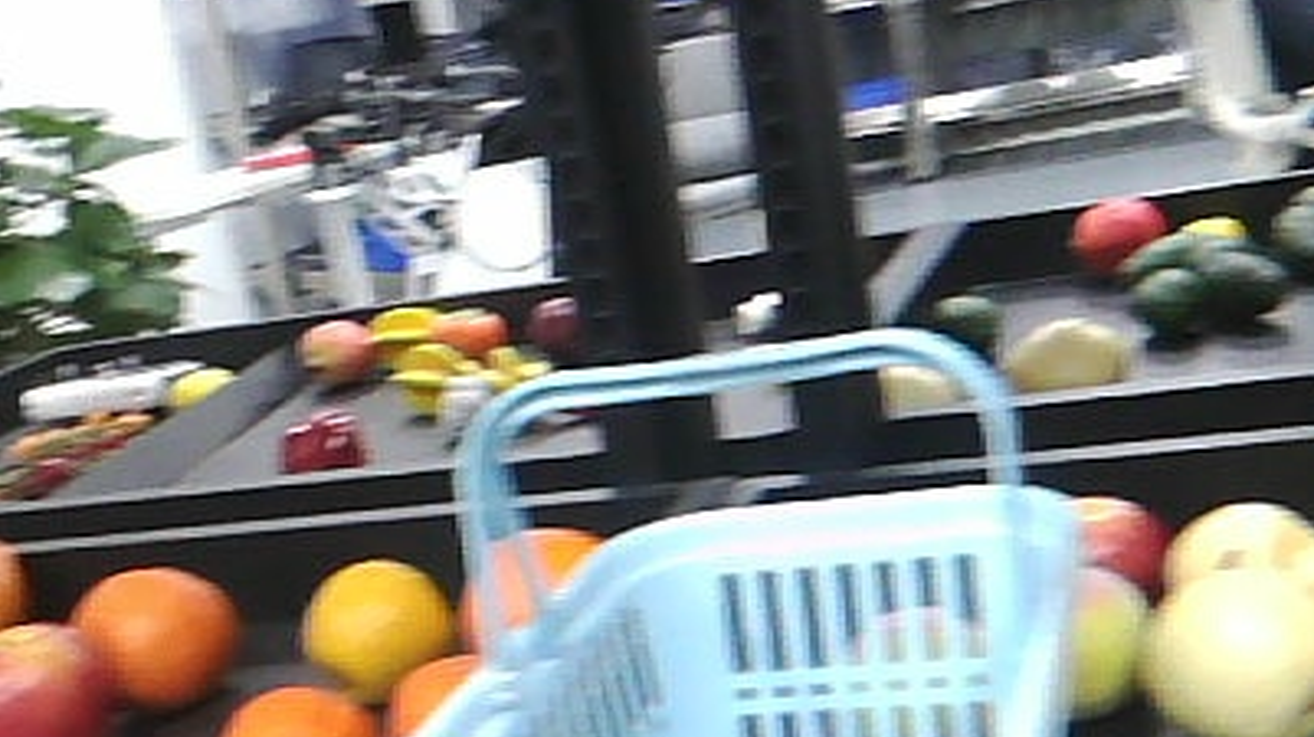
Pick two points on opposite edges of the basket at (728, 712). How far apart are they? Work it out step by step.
Physical size ~ 20.1 cm
Opposite edges: (451, 700), (1064, 728)
Size in pixels = sqrt((1064 - 451)**2 + (728 - 700)**2) = 614 px
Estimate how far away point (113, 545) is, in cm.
116.3
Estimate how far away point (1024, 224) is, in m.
1.69
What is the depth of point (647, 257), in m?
1.03
